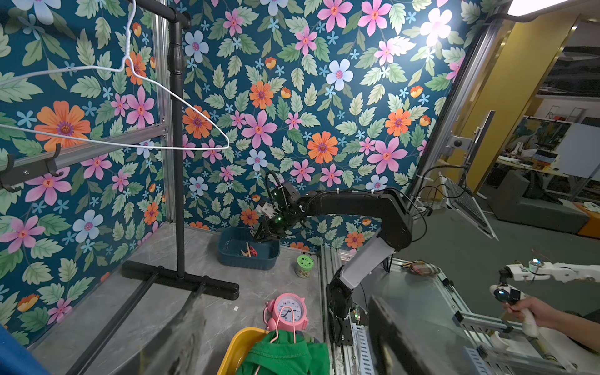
Input: Say the depth of the point at <218, 282>. In inches, please.
Output: 28 inches.
Input: Say the depth of the point at <56, 277>. In inches, please.
Output: 22 inches.
Input: Say the depth of the point at <80, 151>. In inches, please.
Output: 20 inches.
